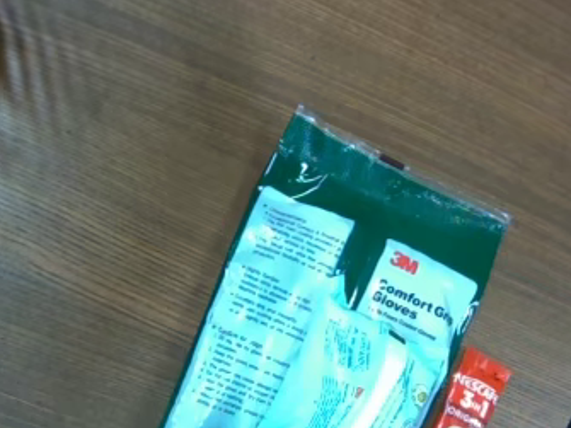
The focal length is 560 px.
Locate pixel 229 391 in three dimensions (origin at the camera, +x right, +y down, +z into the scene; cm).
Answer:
(-2.7, 8.6, 26.3)

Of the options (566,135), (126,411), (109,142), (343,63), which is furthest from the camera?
(566,135)

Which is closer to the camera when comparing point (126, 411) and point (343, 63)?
point (126, 411)

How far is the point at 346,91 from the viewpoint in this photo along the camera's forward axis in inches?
12.84

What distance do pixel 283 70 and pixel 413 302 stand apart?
0.148 meters

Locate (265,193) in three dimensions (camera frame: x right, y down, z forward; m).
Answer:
(-0.011, -0.011, 0.293)

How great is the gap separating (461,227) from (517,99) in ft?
0.328

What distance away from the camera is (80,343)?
0.886ft

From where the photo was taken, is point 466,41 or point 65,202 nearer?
point 65,202

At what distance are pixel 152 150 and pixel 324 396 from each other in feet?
0.506

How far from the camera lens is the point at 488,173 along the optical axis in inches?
13.24

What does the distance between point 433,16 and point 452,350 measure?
0.663 ft

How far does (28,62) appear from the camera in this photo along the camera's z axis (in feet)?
0.955

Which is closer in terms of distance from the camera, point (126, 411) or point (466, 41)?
point (126, 411)

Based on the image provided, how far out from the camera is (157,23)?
12.20 inches

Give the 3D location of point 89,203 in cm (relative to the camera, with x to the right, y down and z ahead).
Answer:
(-10.1, -0.5, 28.4)

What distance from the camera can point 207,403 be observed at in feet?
0.854

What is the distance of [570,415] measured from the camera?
0.319 m

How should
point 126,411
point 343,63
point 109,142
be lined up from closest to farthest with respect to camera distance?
point 126,411
point 109,142
point 343,63

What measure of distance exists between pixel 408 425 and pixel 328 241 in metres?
0.098

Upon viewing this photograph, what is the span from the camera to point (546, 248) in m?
0.336

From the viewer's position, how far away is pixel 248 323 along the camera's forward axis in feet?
0.896

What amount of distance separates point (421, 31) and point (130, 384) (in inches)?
10.39
